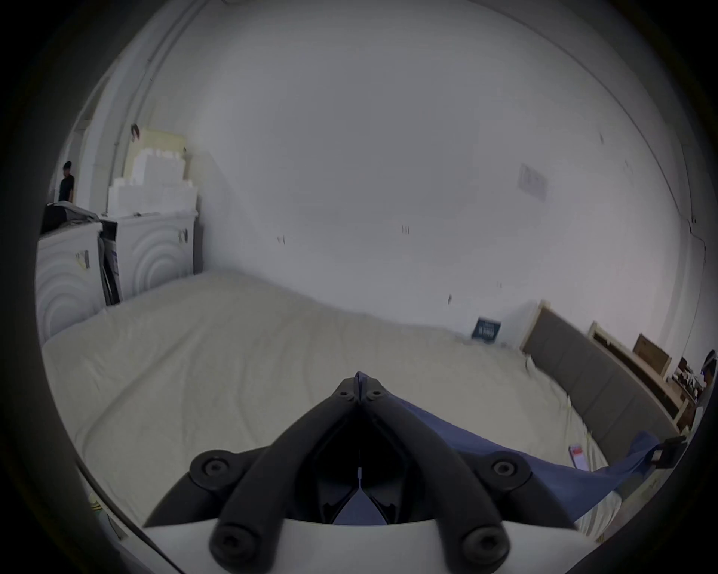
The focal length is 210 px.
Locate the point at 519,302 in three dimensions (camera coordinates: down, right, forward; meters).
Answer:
(0.090, 0.951, 1.028)

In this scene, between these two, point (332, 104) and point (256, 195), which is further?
point (256, 195)

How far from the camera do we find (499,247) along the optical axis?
38.08 inches

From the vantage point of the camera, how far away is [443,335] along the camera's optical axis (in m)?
1.03

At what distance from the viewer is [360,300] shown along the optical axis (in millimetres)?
1146

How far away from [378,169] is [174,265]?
1258mm

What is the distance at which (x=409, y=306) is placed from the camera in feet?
3.68

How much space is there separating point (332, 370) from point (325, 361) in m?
0.04

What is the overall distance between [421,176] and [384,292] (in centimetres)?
63.0

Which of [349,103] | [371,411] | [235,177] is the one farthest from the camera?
[235,177]

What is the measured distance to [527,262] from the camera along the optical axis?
95.9 cm

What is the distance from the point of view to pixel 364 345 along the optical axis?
0.81m

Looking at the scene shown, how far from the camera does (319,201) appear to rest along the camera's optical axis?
3.370 ft

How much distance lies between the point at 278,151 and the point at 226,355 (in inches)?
41.60

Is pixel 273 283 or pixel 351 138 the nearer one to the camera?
pixel 351 138

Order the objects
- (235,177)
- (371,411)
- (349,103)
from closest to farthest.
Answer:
(371,411), (349,103), (235,177)

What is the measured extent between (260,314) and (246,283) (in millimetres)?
345

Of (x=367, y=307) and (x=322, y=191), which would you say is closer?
(x=322, y=191)

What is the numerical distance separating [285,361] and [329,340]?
0.21 meters

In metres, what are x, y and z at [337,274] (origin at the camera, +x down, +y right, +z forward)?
(-0.073, -0.117, 1.122)

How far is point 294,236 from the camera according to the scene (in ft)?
3.60

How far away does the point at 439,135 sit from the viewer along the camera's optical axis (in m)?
0.85

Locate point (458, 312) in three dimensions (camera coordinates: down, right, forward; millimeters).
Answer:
(139, 549, 1097)
